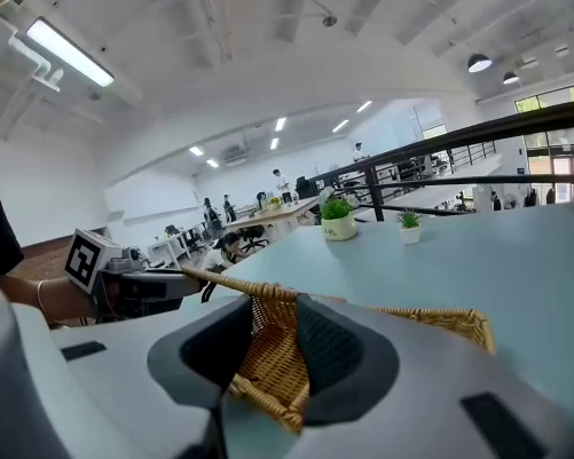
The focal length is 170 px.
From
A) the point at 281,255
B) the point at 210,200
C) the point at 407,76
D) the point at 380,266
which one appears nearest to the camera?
the point at 380,266

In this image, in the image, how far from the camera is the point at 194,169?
4634 millimetres

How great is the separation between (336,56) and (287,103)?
1482 millimetres

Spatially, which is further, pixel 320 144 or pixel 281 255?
pixel 320 144

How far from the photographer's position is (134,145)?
6.726 ft

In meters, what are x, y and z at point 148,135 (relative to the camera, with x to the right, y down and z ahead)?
(-2.240, -1.475, 2.060)

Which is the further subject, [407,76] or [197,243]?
[197,243]

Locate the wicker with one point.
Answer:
(267, 362)

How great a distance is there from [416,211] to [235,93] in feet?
9.343

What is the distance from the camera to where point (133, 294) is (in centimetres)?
16.6

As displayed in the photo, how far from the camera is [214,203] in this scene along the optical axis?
4934 mm

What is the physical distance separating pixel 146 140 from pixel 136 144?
0.637 feet

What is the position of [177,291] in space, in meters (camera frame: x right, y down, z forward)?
(-0.135, 0.080, 0.188)

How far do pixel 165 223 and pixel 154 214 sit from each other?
562mm

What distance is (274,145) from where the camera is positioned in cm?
473.2

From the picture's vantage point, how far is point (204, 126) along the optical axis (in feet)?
7.202

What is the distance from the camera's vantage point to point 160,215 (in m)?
3.946

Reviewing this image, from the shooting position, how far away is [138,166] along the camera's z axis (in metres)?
2.136
